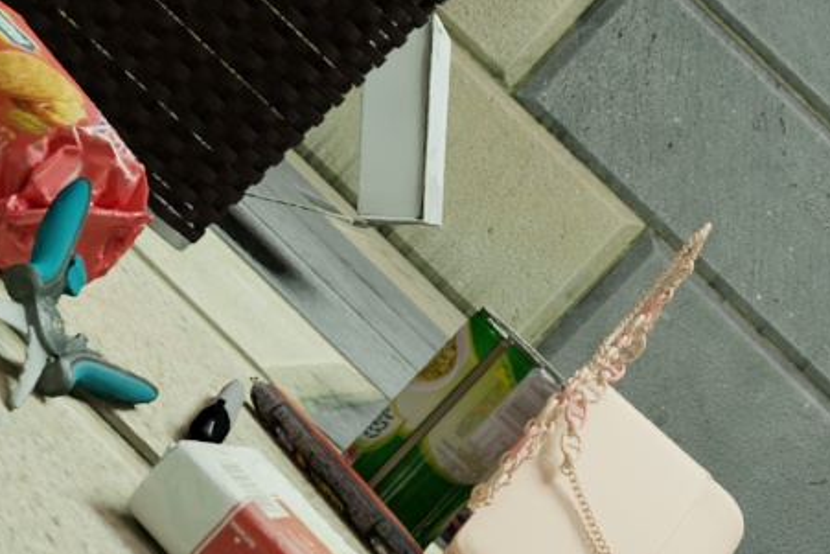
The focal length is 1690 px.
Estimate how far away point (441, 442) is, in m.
0.84
